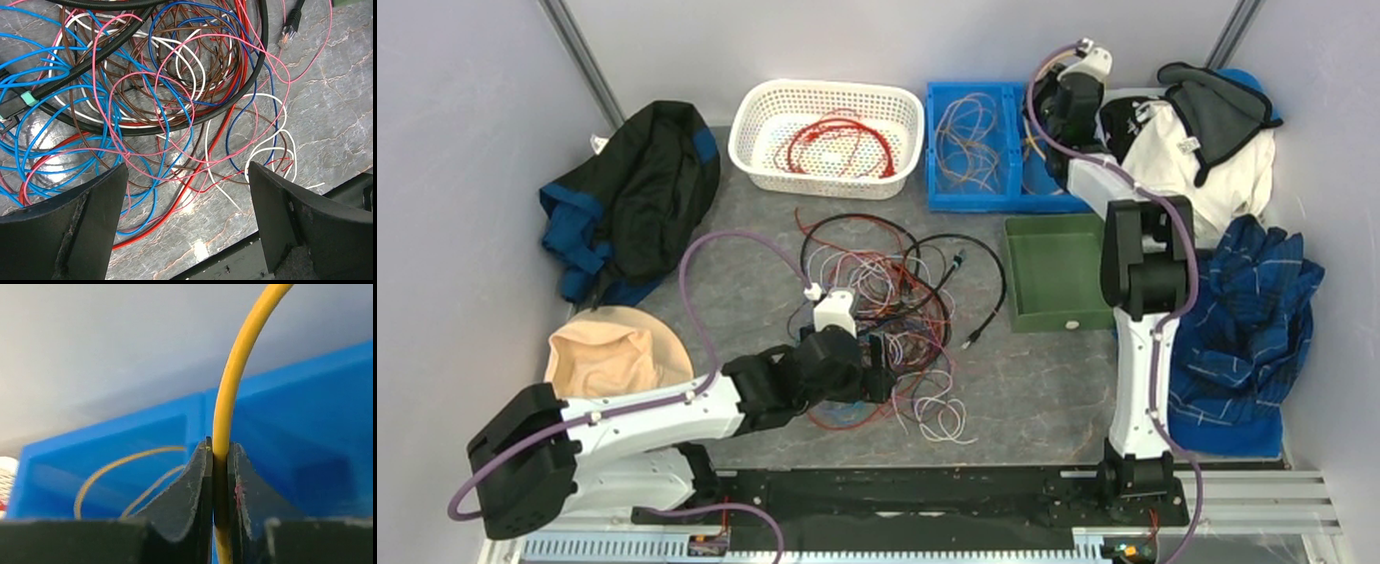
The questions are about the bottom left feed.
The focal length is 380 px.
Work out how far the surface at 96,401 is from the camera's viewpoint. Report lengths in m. About 0.31m from the camera.
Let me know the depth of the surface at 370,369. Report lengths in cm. It's roughly 17cm from the lens.
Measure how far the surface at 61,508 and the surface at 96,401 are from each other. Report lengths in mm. It's about 84mm.
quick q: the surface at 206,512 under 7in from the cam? yes
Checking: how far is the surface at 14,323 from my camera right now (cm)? About 23cm from the camera.
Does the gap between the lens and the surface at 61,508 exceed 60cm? no
